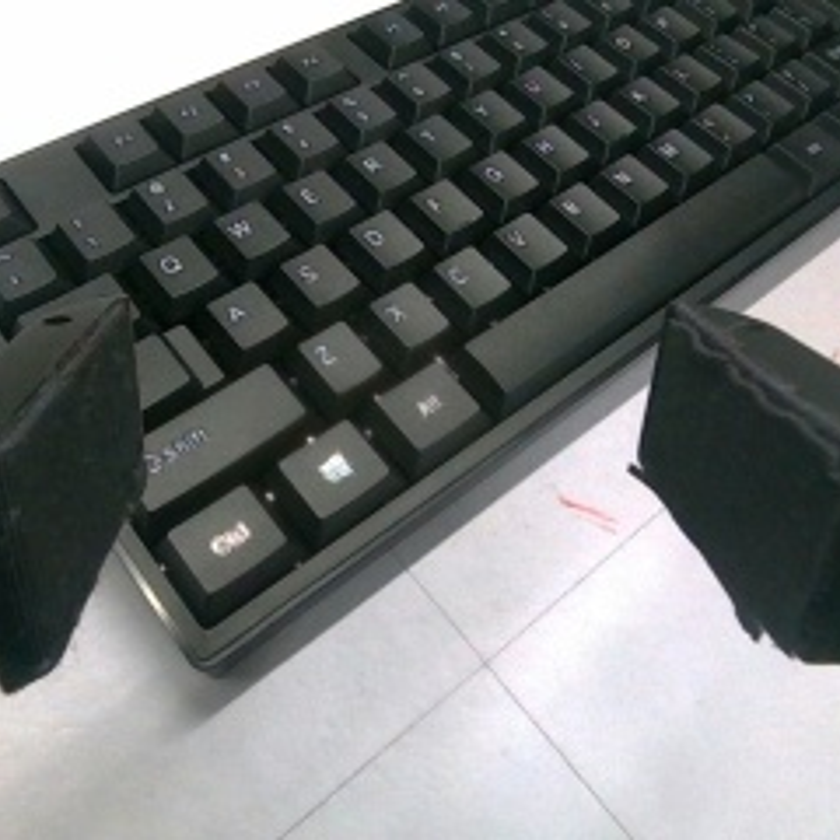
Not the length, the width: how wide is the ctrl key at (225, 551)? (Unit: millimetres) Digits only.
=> 20
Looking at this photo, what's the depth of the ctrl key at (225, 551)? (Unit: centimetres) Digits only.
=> 13.4
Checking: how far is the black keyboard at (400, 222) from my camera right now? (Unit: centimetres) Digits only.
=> 18.2
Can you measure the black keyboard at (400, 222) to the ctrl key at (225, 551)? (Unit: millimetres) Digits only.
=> 92
